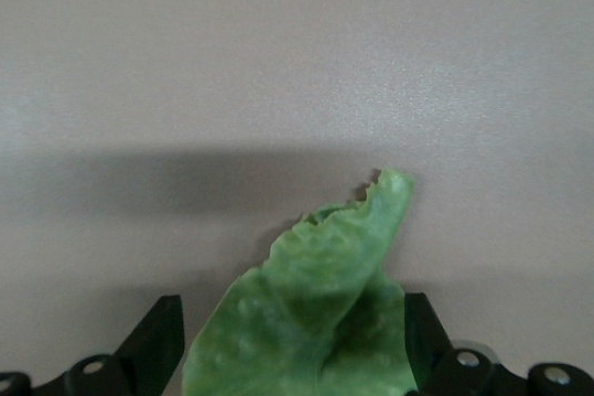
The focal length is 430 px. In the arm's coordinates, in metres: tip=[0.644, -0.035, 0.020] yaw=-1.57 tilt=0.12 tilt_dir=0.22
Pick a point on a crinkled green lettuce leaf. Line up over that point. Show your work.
Crinkled green lettuce leaf: pixel (303, 334)
Where the gripper would land: (294, 304)
Gap right in the image ≈ 0.004 m
Gap up in the image ≈ -0.008 m
Image right, in the arm's axes = (cos(yaw), sin(yaw)) = (cos(-1.57), sin(-1.57)) = (0.001, -1.000)
Image up, in the arm's axes = (-sin(yaw), cos(yaw)) = (1.000, 0.001)
Move = gap right × image right + gap up × image up = 0.004 × (0.001, -1.000) + (-0.008) × (1.000, 0.001) = (-0.008, -0.004) m
Goal = tip + move = (0.644, -0.035) + (-0.008, -0.004) = (0.636, -0.039) m
Length of the move = √((-0.008)² + (-0.004)²) = 0.009 m
Lined up already (within 0.02 m)? 0.009 < 0.02, so yes
